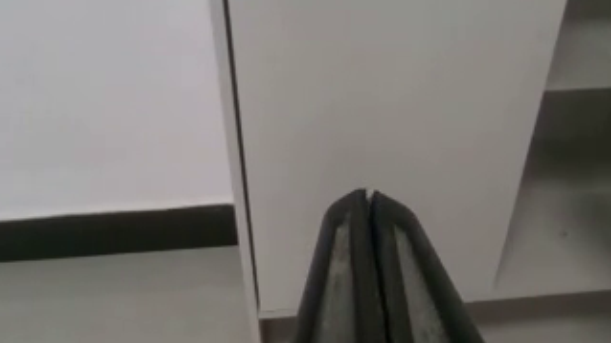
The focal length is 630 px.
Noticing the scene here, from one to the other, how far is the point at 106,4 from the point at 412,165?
0.420m

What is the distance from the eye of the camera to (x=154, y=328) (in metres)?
0.835

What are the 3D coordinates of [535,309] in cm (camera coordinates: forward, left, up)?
(83.7, -31.5, -18.9)

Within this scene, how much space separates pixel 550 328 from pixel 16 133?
2.463ft

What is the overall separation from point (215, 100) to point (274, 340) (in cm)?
31.9

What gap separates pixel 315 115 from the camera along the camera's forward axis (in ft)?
1.751

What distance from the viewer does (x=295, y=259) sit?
0.623 meters

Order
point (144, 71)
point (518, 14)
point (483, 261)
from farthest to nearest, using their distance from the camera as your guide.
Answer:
point (144, 71)
point (483, 261)
point (518, 14)

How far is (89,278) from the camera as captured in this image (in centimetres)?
90.2

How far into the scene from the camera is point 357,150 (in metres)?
0.558

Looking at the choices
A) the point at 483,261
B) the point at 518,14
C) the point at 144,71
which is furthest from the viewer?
the point at 144,71

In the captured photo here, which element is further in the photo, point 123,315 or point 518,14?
point 123,315

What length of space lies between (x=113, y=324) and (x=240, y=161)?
1.388 feet

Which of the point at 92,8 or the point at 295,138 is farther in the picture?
the point at 92,8

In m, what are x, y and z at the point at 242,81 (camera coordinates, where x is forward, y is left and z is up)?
(0.506, 0.050, 0.070)

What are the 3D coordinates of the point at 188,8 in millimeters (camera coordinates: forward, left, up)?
(768, 138, 191)

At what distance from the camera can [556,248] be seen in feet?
2.473

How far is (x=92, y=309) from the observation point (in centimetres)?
86.1

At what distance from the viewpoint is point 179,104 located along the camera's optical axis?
32.85 inches

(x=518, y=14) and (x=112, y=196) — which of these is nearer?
(x=518, y=14)

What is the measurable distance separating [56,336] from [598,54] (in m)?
0.742

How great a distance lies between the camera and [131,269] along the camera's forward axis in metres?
0.913

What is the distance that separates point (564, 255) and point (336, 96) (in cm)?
39.7
